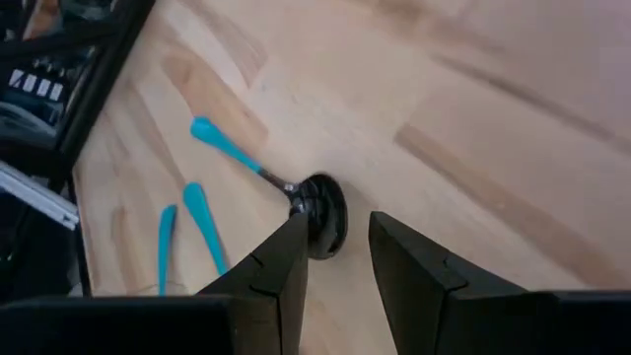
1. Scanning this image left to right, as in English, would you reach the handle @ [204, 131] before or after the centre?
before
2. For a loop over y counting down from height-1 in top-left-origin pixel coordinates, which is reached first, the black spoon @ [314, 195] or the handle @ [204, 131]?
the black spoon
3. If the handle @ [204, 131] and the black spoon @ [314, 195] are sorted by x with reverse=True, which ends up last, the handle @ [204, 131] or the black spoon @ [314, 195]?
the handle
